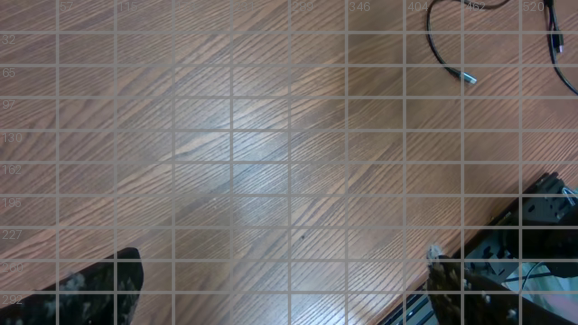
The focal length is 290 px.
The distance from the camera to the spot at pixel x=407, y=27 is nineteen inches.
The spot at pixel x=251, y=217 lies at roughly sixteen inches from the camera.
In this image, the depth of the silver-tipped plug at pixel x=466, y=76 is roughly nineteen inches.
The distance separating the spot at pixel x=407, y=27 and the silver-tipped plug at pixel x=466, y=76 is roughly five inches.
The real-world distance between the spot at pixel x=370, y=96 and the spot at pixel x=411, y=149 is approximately four inches.
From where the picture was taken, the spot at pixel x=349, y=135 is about eighteen inches away.
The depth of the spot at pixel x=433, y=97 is nineteen inches.
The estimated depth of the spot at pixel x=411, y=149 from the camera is nineteen inches.
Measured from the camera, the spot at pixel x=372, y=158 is eighteen inches away.
